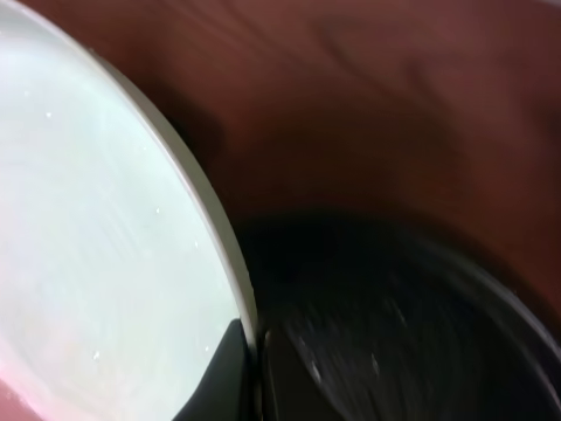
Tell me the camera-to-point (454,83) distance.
The camera is 32.2 cm from point (454,83).

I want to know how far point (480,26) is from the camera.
33.1 cm, roughly.

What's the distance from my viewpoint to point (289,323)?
Roughly 28.4 cm from the viewpoint.

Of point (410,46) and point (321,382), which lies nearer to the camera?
Point (321,382).

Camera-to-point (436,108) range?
Its depth is about 31.8 cm.

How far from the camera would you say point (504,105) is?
Close to 31.3 cm.

